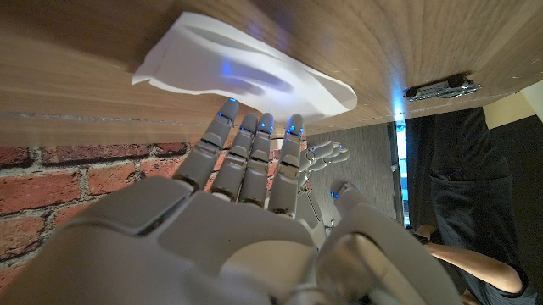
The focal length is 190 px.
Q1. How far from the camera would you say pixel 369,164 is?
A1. about 187.5 centimeters

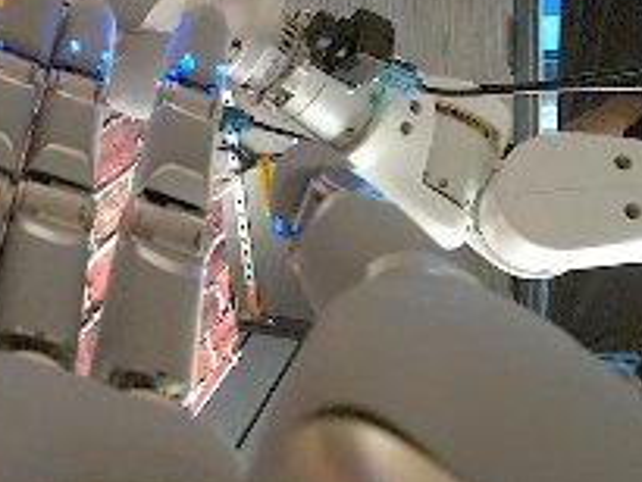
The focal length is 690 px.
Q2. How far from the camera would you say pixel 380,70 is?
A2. about 36.9 centimeters

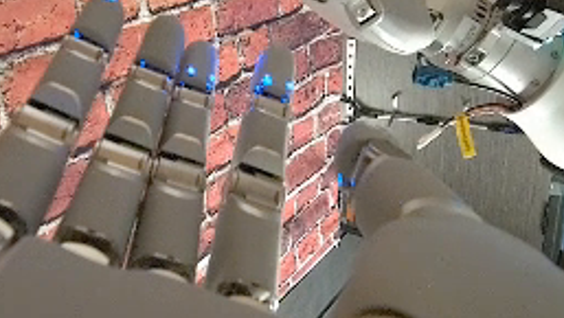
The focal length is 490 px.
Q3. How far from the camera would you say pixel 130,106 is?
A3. about 12.5 centimeters

